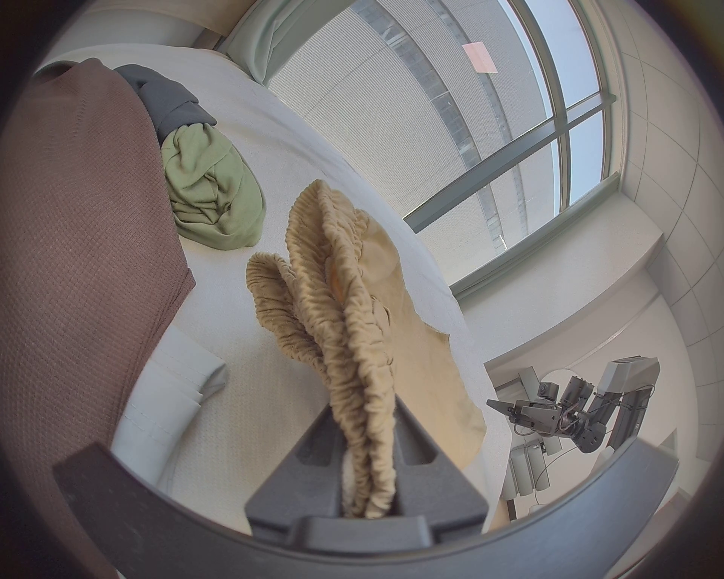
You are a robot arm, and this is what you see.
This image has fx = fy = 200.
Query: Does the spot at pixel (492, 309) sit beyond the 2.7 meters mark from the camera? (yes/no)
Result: No.
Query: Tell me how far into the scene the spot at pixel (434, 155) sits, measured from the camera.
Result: Around 1.084 meters.
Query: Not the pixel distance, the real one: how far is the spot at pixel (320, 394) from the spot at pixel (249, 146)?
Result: Around 0.340 meters.
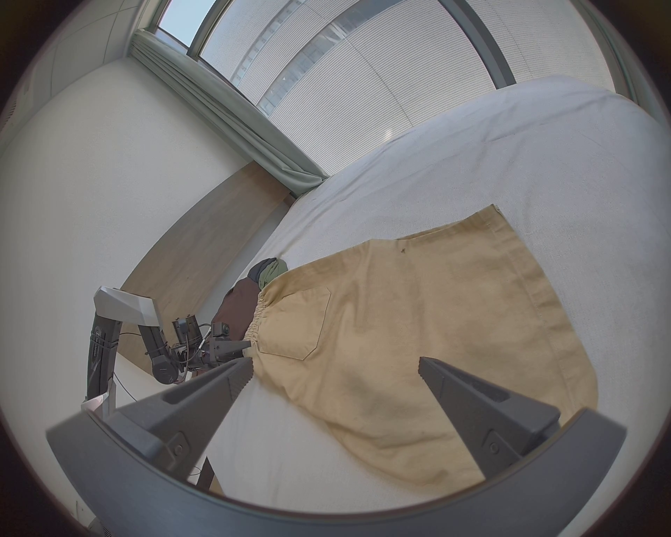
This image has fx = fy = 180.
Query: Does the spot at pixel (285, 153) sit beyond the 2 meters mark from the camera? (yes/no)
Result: No.
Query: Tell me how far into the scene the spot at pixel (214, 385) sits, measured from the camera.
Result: Around 0.057 meters.
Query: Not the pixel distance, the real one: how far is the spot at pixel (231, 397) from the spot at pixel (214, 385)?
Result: Around 0.017 meters.
